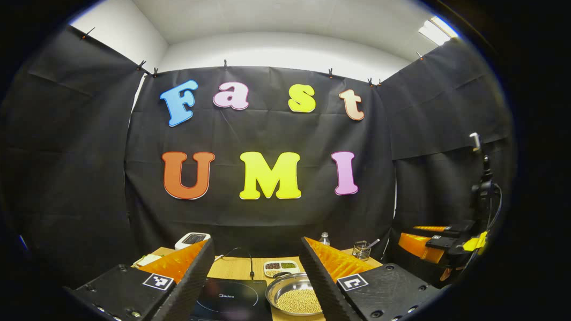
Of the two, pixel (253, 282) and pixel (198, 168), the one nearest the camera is pixel (253, 282).
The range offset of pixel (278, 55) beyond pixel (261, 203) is 32.0 cm.
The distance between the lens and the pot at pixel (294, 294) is 39.4 cm.
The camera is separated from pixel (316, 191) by 92.0 cm.
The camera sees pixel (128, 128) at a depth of 69.6 cm.
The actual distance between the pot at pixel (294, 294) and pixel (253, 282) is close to 15.4 cm.
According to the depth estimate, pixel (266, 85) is 101.7 cm from the camera.
